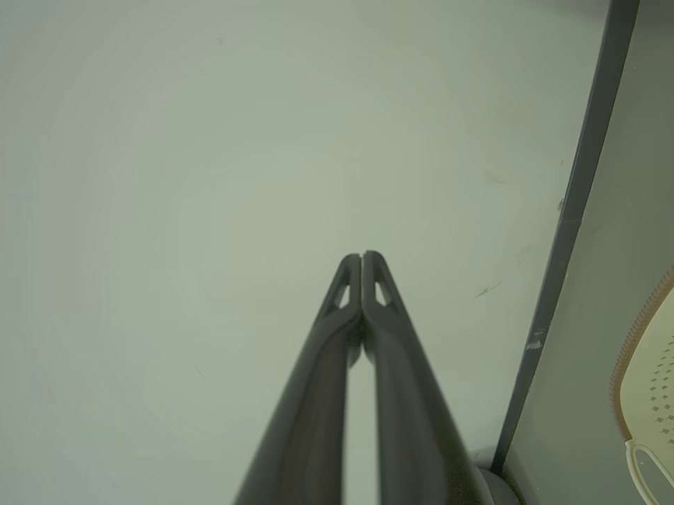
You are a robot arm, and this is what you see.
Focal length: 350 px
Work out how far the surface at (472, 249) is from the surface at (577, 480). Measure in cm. 57.2 cm
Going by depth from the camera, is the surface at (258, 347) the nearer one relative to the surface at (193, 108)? no
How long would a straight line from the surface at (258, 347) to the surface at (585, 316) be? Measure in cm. 66.2 cm
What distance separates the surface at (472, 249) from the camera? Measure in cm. 69.7 cm
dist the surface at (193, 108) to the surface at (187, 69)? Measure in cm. 5.1 cm
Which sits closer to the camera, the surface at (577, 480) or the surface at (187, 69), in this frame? the surface at (187, 69)
